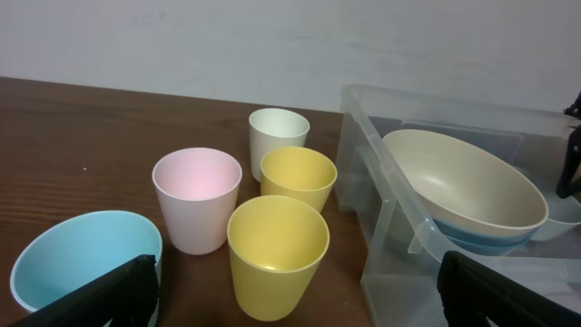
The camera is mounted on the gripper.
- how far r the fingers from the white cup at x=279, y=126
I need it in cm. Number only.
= 30.7
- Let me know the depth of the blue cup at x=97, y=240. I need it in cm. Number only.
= 20.8
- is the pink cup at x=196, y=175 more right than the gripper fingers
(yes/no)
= no
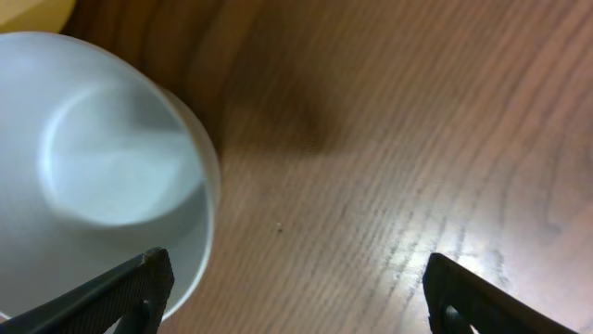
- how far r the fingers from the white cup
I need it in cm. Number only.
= 11.8
